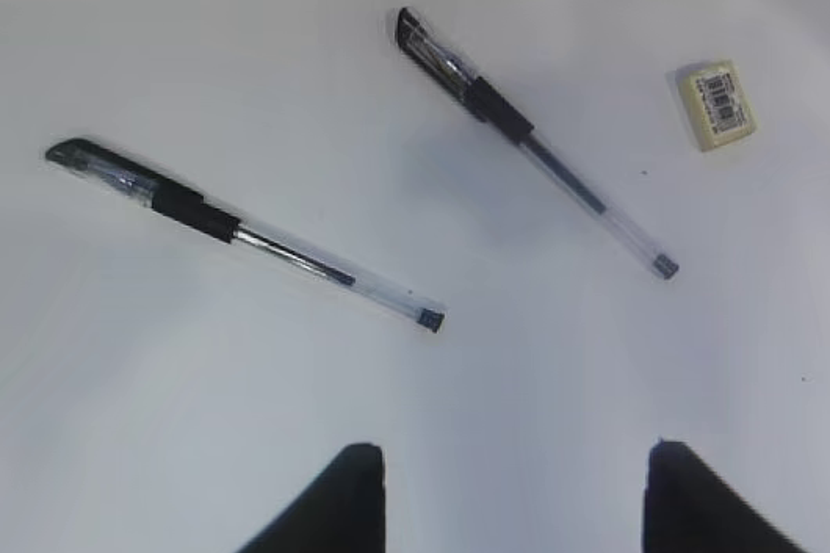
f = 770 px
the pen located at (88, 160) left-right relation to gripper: left
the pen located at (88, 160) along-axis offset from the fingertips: 17.2 cm
